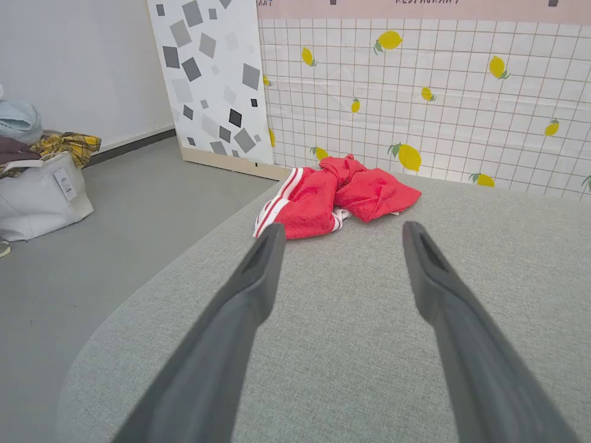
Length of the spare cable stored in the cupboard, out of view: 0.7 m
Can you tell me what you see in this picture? I see a crumpled garment lying on a grey surface between two dark gripper fingers, with patterned panels standing behind it and a bag with some clothes off to the left.
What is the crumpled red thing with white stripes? It looks like a piece of clothing, possibly a sports jacket.
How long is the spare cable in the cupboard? The spare cable is 0.7 m long.
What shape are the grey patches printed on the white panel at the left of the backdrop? They are squares, tilted at various angles.
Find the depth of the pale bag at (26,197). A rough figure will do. ~1038 millimetres
